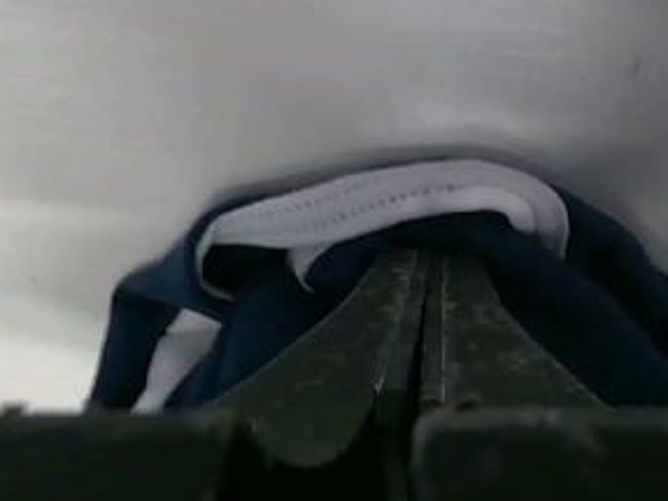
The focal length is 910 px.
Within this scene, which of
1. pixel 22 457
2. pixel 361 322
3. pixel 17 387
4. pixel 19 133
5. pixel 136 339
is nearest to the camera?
pixel 22 457

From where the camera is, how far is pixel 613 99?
12.7cm

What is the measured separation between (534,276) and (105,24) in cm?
6.3

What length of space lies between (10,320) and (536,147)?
0.094m

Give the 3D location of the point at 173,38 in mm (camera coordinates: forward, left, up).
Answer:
(120, 21, 27)

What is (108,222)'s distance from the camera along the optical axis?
14.7 centimetres

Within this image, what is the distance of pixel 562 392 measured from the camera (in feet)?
0.268

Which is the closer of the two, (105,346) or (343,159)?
(343,159)

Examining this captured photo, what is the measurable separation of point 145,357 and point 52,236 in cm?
2.7

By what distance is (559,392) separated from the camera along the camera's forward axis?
0.268ft

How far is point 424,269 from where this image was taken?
0.131 meters

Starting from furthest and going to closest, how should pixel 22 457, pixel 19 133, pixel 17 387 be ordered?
pixel 17 387, pixel 19 133, pixel 22 457

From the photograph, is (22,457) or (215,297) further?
(215,297)

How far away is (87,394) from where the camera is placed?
0.589 feet

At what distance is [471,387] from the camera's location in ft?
0.270

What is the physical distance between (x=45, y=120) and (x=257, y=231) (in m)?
0.034

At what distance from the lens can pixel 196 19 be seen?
0.385 ft

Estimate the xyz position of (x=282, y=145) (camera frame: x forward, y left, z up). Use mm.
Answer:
(134, 7, 15)

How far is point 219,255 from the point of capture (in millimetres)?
147

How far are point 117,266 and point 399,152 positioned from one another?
0.051 meters

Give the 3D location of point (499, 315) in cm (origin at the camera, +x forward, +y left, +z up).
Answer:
(10.6, -1.9, -0.8)

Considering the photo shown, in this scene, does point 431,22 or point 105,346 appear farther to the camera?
point 105,346
